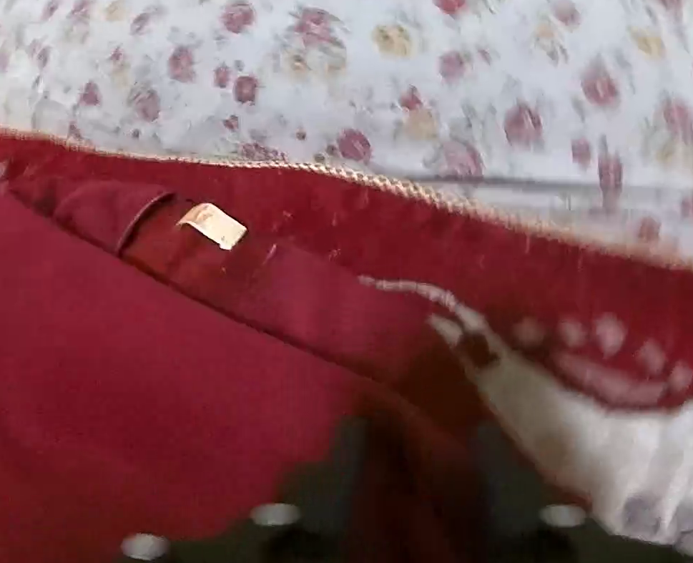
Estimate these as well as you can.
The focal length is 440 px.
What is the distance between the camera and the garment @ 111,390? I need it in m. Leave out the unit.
0.15

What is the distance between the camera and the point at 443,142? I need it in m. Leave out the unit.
0.28

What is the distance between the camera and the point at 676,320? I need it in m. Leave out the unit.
0.23

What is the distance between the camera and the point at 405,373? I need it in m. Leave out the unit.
0.18

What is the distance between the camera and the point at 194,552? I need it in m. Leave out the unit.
0.07

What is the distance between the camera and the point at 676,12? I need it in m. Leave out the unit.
0.21

